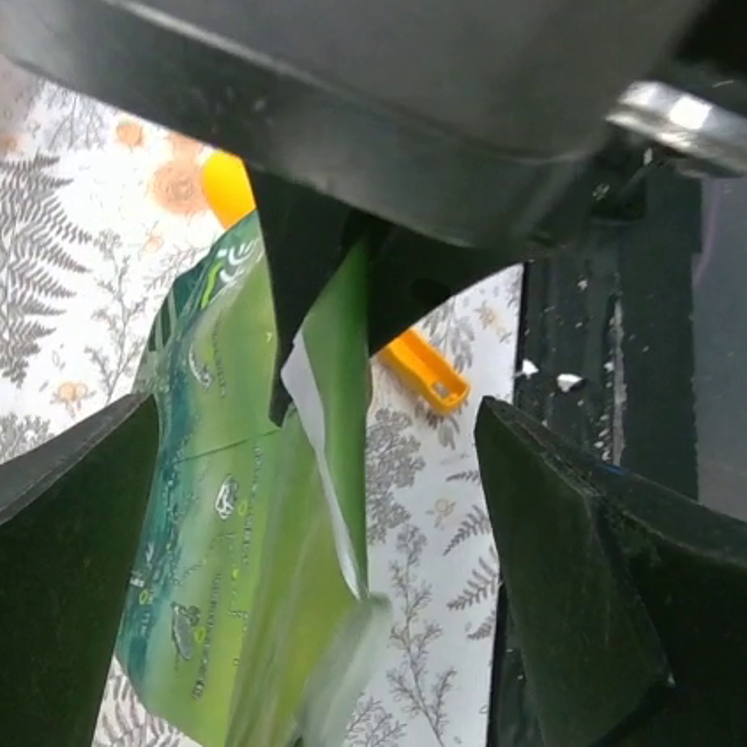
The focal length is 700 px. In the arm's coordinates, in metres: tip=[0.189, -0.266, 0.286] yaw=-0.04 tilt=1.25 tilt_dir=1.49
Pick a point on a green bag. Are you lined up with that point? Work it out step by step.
Green bag: pixel (241, 539)
Where the gripper would land if it went straight down: (317, 413)
Error right in the picture ≈ -0.015 m
Error up in the picture ≈ -0.019 m
Picture right, in the arm's axes = (cos(yaw), sin(yaw)) = (cos(-0.04), sin(-0.04)) = (0.999, -0.040)
Picture up, in the arm's axes = (-sin(yaw), cos(yaw)) = (0.040, 0.999)
Move = error right · picture right + error up · picture up = -0.015 · (0.999, -0.040) + (-0.019) · (0.040, 0.999) = (-0.016, -0.018) m
New position = tip + move = (0.189, -0.266) + (-0.016, -0.018) = (0.173, -0.284) m
Distance to move = √((-0.016)² + (-0.018)²) = 0.024 m
Lined up (within 0.02 m)? 0.024 ≥ 0.02, so no
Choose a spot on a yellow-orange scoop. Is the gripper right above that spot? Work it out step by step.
Yellow-orange scoop: pixel (410, 357)
Where the gripper would land if it went straight down: (317, 413)
Error right in the picture ≈ 0.081 m
Error up in the picture ≈ 0.100 m
Picture right, in the arm's axes = (cos(yaw), sin(yaw)) = (cos(-0.04), sin(-0.04)) = (0.999, -0.040)
Picture up, in the arm's axes = (-sin(yaw), cos(yaw)) = (0.040, 0.999)
Move = error right · picture right + error up · picture up = 0.081 · (0.999, -0.040) + 0.100 · (0.040, 0.999) = (0.085, 0.097) m
New position = tip + move = (0.189, -0.266) + (0.085, 0.097) = (0.274, -0.169) m
Distance to move = √(0.085² + 0.097²) = 0.129 m
Lined up (within 0.02 m)? 0.129 ≥ 0.02, so no
